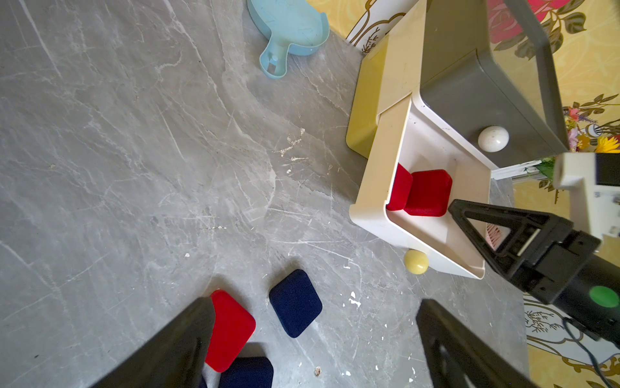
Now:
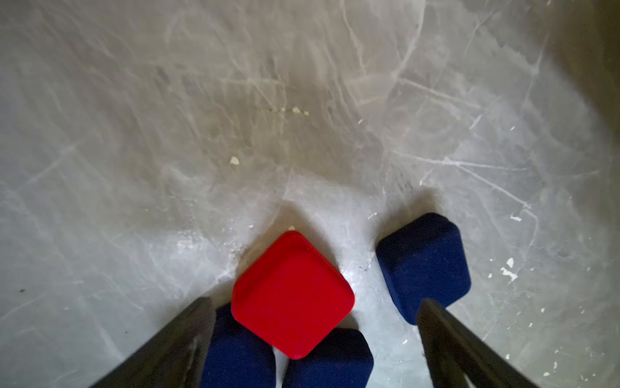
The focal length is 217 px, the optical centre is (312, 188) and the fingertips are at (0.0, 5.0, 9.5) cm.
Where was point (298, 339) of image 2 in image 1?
[223, 358]
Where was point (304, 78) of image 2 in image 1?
[223, 213]
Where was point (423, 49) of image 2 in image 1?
[278, 195]
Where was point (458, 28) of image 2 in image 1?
[291, 186]
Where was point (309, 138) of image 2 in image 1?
[226, 239]
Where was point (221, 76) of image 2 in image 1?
[183, 217]
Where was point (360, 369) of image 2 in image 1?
[264, 375]
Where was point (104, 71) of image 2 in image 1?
[127, 221]
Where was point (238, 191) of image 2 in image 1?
[188, 271]
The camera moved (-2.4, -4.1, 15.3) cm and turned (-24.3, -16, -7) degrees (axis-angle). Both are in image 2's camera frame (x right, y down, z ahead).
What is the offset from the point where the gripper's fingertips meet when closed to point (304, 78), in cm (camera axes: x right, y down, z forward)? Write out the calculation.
Match in image 1: (223, 213)
Lens distortion: small, but non-square pixels can throw off triangulation
Depth by eye ~ 11.7 cm
Right of the camera ~ -0.4 cm
Down from the camera ~ -5.5 cm
From the fingertips = (right, down, depth) - fingertips = (-0.4, -5.5, 11.7) - (0.0, 5.0, 9.5) = (-0.4, -10.5, 2.2) cm
Would closing now pinch that exact spot? no
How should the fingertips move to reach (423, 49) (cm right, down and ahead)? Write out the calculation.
Match in image 1: (278, 195)
Lens distortion: small
Corrected for the turn = (278, 195) rotated by (24.3, 16, 7) degrees = (345, 97)
Parallax in x = 345 - 423 = -78 px
Pixels from centre = 345 - 312 = 33 px
Depth = (focal length * move right - pixels from centre * move ahead) / parallax = (217 * (-2.4) - 33 * 15.3) / (-78) = (-520.8 - 504.9) / (-78) = -1025.7 / (-78) = 13.2 cm
Right of the camera ~ 6.8 cm
Down from the camera ~ -7.9 cm
From the fingertips = (right, down, depth) - fingertips = (6.8, -7.9, 13.2) - (0.0, 5.0, 9.5) = (6.8, -12.9, 3.7) cm
Would closing now pinch that exact spot? no
